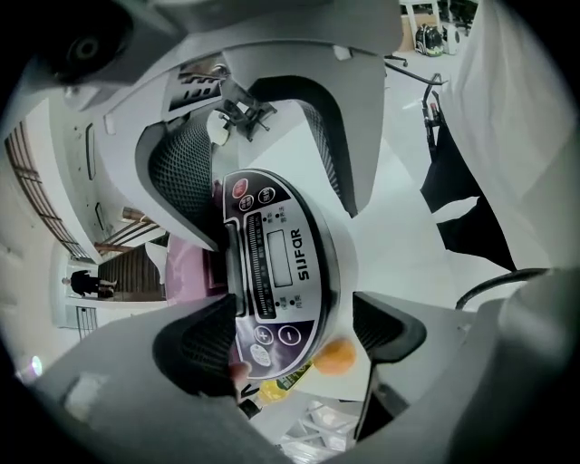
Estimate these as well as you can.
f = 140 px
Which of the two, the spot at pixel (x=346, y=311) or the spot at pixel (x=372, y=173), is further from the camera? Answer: the spot at pixel (x=346, y=311)
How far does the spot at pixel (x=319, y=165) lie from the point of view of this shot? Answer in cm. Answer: 33.3 centimeters
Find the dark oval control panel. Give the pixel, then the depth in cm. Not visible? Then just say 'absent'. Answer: (x=271, y=271), 9.4 centimeters
